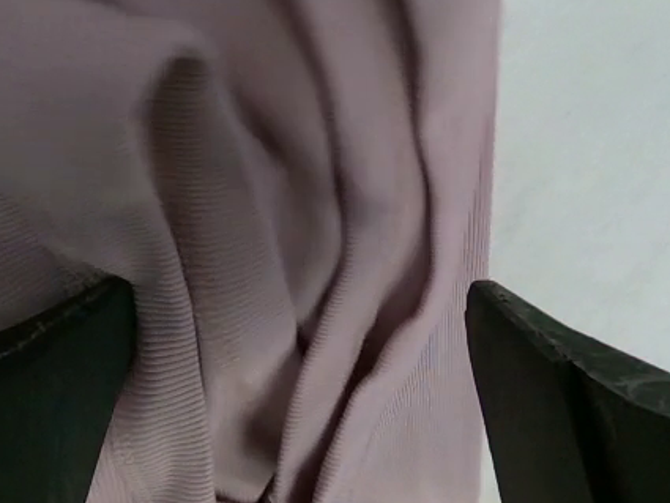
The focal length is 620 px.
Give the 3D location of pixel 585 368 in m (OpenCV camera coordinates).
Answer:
(0.037, 0.017, 0.092)

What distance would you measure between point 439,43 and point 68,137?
88mm

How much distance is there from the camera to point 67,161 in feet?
0.379

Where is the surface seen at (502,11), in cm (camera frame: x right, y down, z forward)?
(4.5, -6.4, 16.3)

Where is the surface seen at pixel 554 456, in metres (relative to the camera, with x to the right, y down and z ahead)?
(0.033, 0.031, 0.096)

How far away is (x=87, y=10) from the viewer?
108mm

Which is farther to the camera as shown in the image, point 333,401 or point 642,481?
point 333,401

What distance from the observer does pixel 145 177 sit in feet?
0.405

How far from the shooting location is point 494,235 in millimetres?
219

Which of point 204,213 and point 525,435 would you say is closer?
point 525,435

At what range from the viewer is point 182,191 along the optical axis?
132 mm

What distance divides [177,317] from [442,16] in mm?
94

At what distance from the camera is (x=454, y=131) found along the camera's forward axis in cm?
16.5

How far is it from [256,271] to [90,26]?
6.5cm

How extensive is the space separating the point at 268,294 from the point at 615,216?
17.1 centimetres

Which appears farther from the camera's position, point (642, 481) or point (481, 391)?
point (481, 391)

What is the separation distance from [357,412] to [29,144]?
0.124 meters

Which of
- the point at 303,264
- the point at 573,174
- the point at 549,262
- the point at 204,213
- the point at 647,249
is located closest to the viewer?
the point at 204,213

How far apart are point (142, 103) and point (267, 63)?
0.030 m

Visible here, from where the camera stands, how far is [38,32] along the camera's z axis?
104 mm

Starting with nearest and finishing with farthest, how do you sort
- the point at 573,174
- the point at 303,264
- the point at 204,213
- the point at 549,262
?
the point at 204,213, the point at 303,264, the point at 573,174, the point at 549,262

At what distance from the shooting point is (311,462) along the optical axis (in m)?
0.201

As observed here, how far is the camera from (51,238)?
0.123 m
